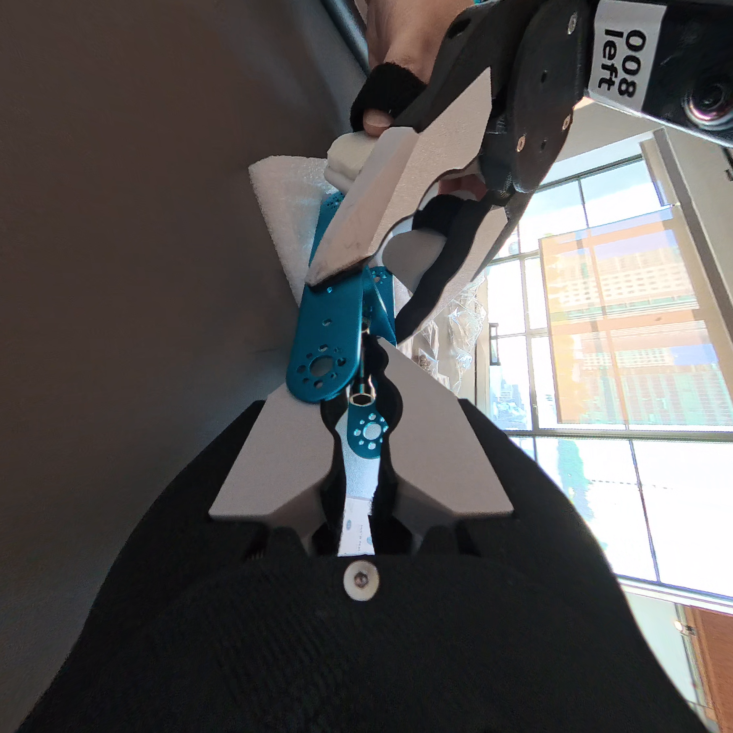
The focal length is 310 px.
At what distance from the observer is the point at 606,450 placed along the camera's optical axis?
2946 millimetres

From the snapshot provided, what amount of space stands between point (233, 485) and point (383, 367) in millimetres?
62

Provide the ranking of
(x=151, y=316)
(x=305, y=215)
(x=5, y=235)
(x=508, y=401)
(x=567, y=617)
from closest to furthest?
(x=567, y=617) < (x=5, y=235) < (x=151, y=316) < (x=305, y=215) < (x=508, y=401)

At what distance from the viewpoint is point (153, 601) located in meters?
0.051

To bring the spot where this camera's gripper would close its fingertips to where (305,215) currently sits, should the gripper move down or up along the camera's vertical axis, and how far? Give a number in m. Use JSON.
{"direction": "up", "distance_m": 0.060}

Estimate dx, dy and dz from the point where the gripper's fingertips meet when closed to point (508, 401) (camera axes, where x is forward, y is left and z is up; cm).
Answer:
(341.3, -164.6, -42.3)

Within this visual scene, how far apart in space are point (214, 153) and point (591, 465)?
12.335 feet

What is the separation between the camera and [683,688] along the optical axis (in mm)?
2056

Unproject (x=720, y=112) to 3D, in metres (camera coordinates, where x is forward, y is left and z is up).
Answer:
(0.109, -0.126, 0.090)

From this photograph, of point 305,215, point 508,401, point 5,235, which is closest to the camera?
point 5,235

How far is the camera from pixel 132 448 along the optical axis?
3.37 inches

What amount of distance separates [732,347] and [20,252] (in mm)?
4190

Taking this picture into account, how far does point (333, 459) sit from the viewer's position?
0.076m

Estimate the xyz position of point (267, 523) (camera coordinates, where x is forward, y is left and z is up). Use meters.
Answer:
(0.063, 0.020, -0.032)

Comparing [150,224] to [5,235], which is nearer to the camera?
[5,235]

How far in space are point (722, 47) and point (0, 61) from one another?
0.202 metres

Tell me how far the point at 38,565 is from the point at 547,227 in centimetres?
531.9

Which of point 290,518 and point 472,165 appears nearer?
point 290,518

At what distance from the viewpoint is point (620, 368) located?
311.4 centimetres

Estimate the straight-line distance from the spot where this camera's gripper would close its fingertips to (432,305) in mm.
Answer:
45

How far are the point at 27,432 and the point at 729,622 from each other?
3.519 m

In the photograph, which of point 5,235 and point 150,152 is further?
point 150,152

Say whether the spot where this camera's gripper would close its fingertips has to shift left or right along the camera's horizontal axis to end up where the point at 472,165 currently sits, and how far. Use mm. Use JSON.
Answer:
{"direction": "right", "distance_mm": 57}

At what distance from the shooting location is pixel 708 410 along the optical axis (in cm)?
265.8

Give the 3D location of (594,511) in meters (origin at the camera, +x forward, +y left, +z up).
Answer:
(2.819, -2.088, -1.332)

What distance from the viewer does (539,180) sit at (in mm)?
167

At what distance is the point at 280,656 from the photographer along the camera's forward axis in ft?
0.139
